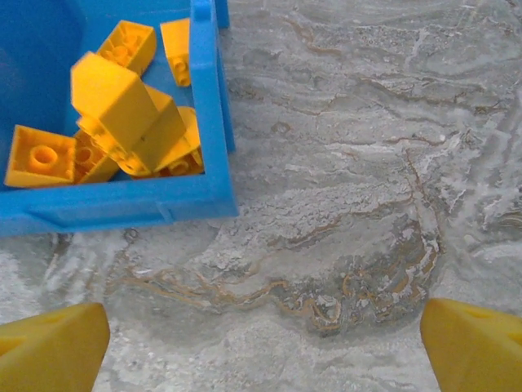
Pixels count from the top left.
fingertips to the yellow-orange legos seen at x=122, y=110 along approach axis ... 3.4 inches.
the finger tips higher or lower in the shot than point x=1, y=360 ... Higher.
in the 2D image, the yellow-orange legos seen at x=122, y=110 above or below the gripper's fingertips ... Above.
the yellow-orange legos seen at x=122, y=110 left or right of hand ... Left.
